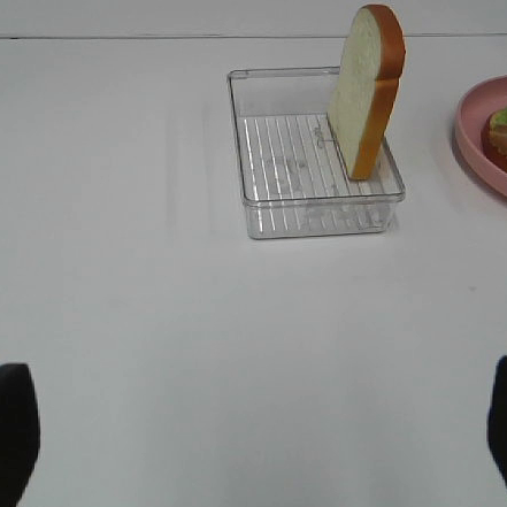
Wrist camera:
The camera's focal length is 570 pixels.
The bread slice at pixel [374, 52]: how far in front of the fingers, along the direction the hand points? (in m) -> 0.382 m more.
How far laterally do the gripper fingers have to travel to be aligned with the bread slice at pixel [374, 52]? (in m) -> Should be 0.095 m to the right.
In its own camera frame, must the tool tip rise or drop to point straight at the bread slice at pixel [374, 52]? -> It has to go up to point at the bread slice at pixel [374, 52].
